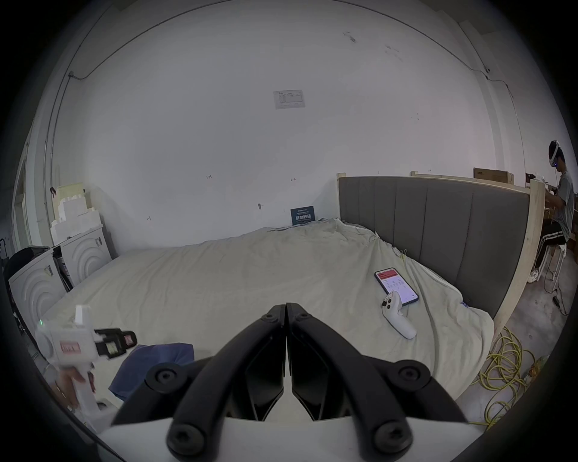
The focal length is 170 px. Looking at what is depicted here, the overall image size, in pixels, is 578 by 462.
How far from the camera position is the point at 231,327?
392mm

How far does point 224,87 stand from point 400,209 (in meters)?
1.414

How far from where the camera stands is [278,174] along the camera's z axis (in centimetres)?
118.6

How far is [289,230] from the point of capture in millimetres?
1129

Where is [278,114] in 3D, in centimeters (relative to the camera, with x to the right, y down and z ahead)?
(-7.7, -85.1, 106.1)

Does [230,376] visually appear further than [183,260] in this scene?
No

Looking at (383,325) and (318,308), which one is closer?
(383,325)

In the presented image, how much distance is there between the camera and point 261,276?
2.011 feet

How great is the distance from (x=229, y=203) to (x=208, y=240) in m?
0.315

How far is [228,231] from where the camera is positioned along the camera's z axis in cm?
125.0

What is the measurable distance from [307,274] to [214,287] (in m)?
0.341

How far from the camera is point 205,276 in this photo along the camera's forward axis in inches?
25.92

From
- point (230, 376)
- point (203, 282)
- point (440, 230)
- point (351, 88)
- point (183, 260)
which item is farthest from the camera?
point (351, 88)

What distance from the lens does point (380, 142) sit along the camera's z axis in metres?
1.193

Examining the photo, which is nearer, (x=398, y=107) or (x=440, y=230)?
(x=440, y=230)

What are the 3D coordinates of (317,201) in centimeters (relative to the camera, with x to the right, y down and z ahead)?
(21.0, -23.1, 127.3)

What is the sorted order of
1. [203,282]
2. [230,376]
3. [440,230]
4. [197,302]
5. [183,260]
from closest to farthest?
[230,376], [440,230], [197,302], [203,282], [183,260]

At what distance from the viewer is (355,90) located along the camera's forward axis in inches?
41.04

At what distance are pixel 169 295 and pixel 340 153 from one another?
1.374 metres

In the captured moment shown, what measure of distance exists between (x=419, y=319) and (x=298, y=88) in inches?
59.16

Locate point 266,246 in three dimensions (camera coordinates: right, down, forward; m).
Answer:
(-0.122, 0.077, 0.891)

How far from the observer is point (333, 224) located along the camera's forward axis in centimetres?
104.9

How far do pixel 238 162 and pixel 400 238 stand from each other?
43.26 inches
